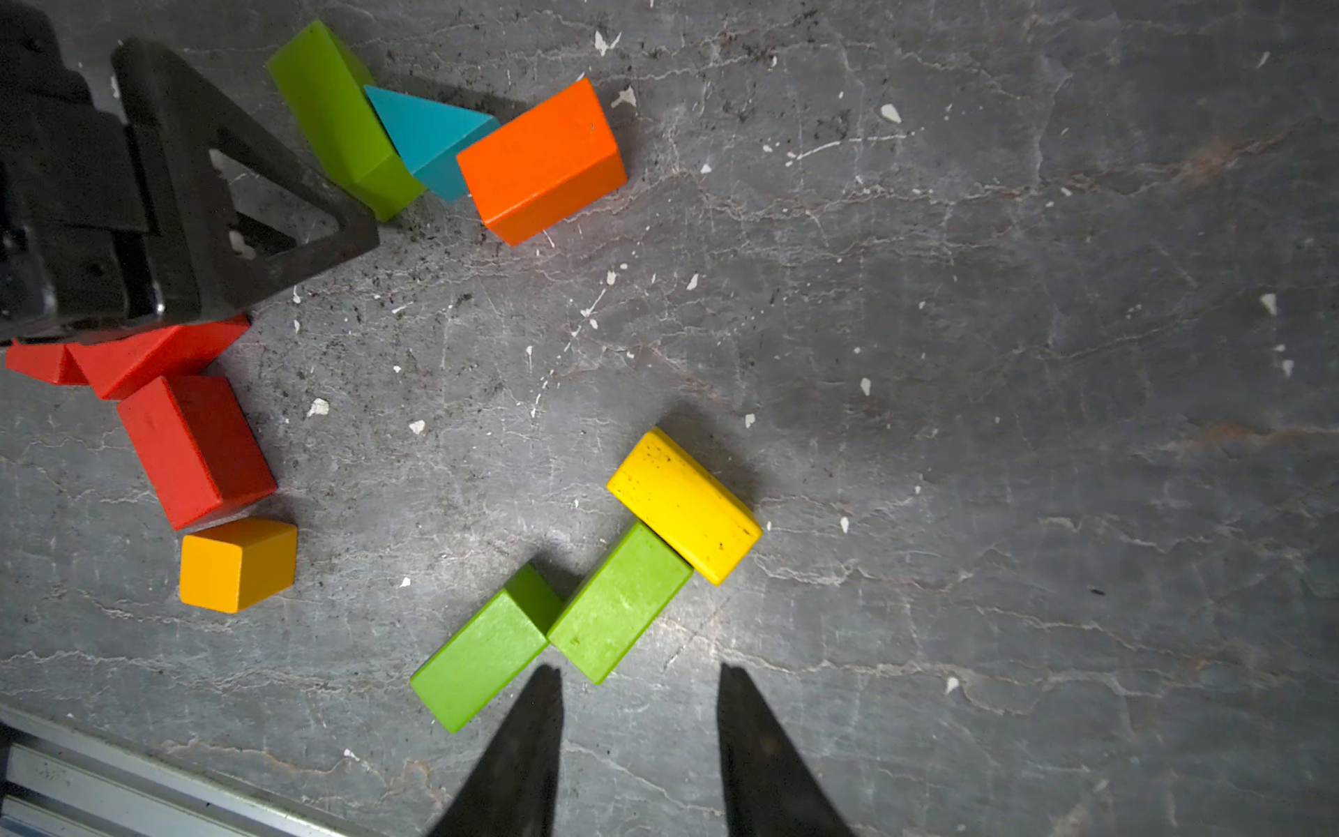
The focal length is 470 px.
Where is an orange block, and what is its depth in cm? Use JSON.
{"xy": [546, 164], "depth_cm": 18.0}
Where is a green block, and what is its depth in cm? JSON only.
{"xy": [499, 640], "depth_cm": 19.4}
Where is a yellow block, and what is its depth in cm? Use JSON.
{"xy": [662, 483], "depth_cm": 18.6}
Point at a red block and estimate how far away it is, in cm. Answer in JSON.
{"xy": [183, 420], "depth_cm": 20.6}
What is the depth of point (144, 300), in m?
0.131
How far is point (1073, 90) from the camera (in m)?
0.186
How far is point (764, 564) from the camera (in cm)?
21.1
